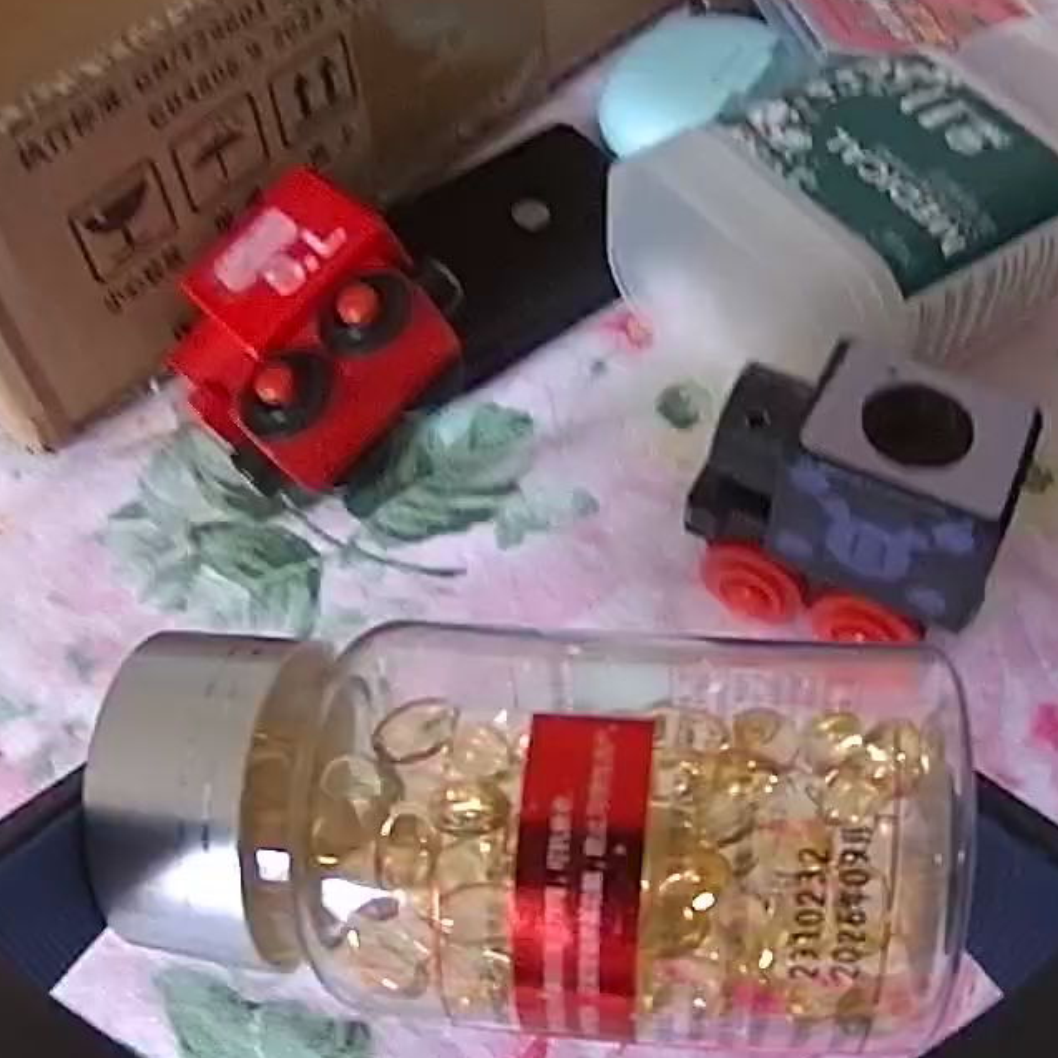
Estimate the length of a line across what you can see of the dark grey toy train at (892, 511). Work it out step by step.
Real size ≈ 4.7 cm
Opposite edges: (709, 450), (997, 546)
Size in pixels = √((997 - 709)² + (546 - 450)²) = 304 px
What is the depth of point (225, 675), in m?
0.13
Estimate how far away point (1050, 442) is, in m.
0.23
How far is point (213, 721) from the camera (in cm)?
12.6
